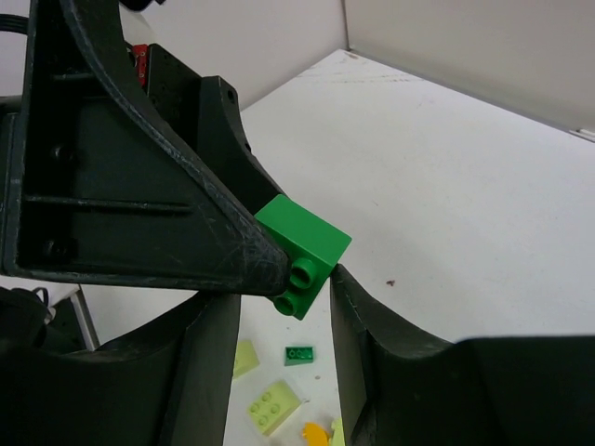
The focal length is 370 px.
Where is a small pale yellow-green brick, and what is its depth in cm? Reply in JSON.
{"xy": [277, 401], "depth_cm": 38.2}
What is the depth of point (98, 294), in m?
0.566
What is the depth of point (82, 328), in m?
0.529
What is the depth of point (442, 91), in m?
0.645
